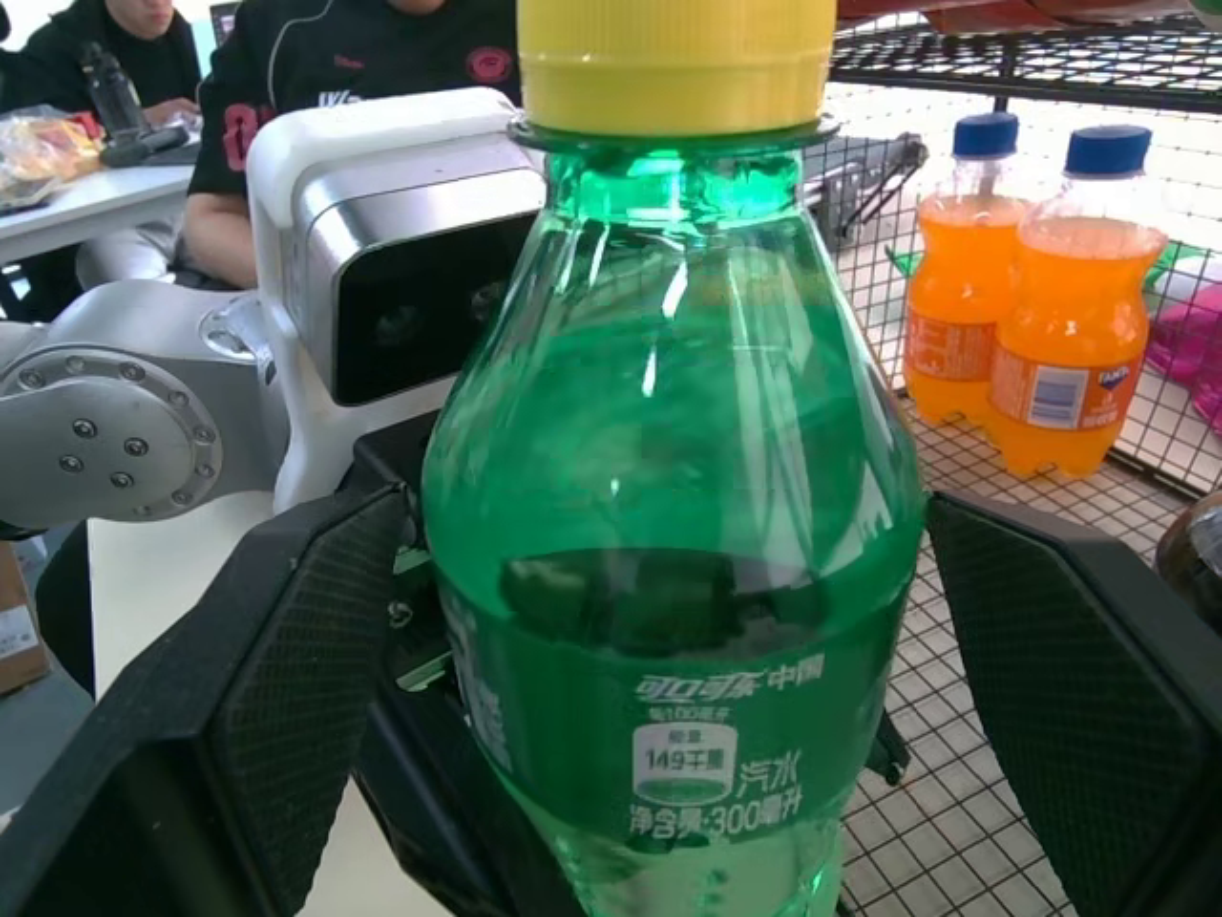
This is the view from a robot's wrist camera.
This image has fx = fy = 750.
(1) Whats the length of the bottle @ (1072, 344)
Answer in a sentence.
Solution: It's about 6.1 in long.
(2) Along the viewing direction, how far away is the label @ (1033, 392)? Answer in a sentence.
Solution: I'd say 14.0 in.
